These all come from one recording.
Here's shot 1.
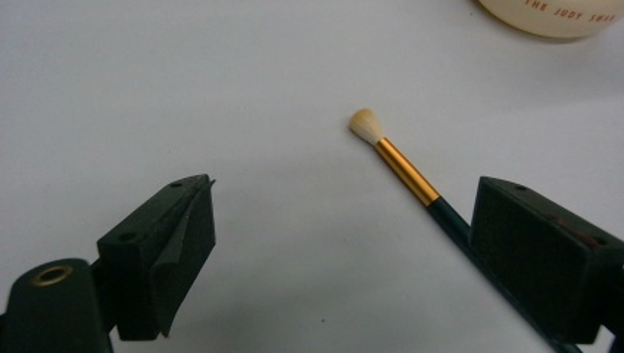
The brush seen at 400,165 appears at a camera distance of 5.5 in.
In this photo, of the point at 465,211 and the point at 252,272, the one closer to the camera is the point at 252,272.
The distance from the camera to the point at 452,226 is 5.1 in.
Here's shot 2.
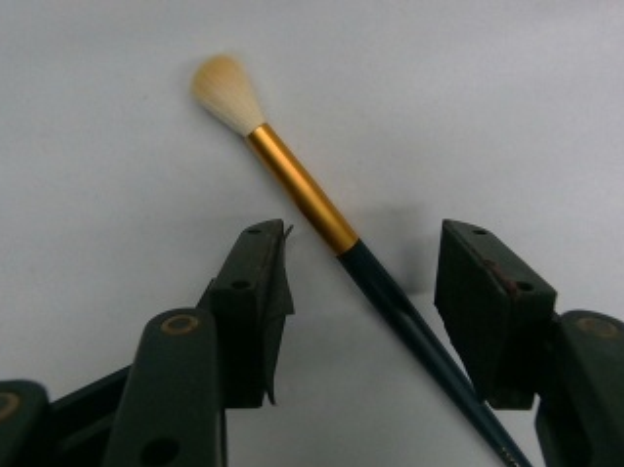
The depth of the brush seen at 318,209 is 4.0 in.
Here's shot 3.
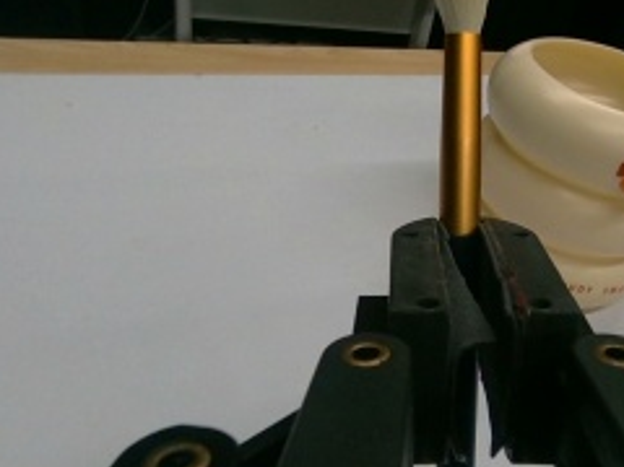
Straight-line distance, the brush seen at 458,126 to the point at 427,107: 12.2 in.
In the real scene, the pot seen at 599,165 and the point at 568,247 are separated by 1.6 in, point to point.
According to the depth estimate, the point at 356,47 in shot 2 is 4.0 in from the camera.
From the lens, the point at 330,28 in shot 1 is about 7.2 in away.
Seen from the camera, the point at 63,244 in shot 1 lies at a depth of 4.6 in.
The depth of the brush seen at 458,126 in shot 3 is 4.1 in.
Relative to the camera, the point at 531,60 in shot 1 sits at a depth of 7.4 in.
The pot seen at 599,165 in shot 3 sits 7.8 in from the camera.
